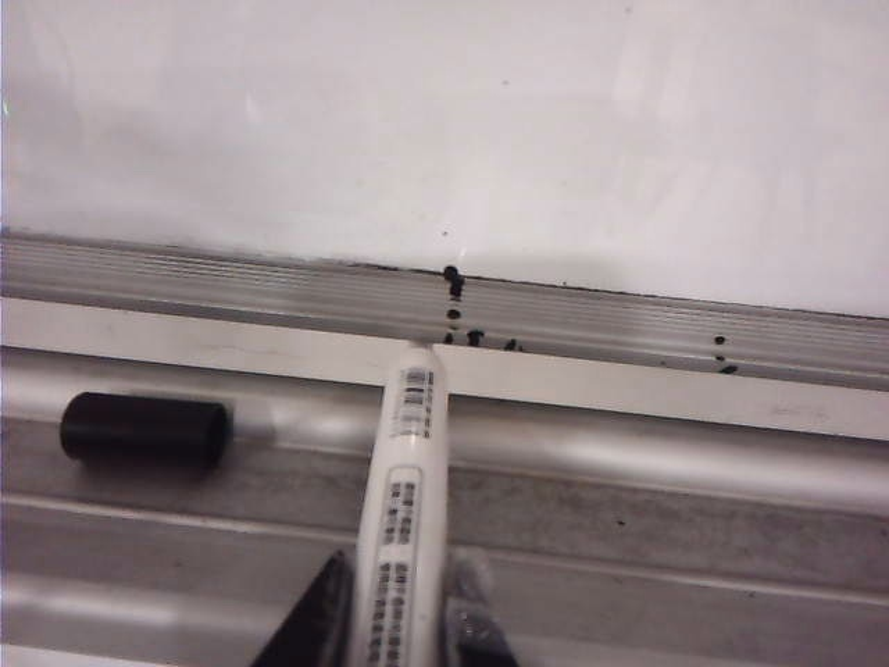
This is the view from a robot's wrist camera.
[request] Would taping a card over the left half of the image leave the loose black cap at (146,430) mostly uncovered?
[reply] No
[request] Does the right half of the photo contain more or less of the loose black cap at (146,430) than the left half?
[reply] Less
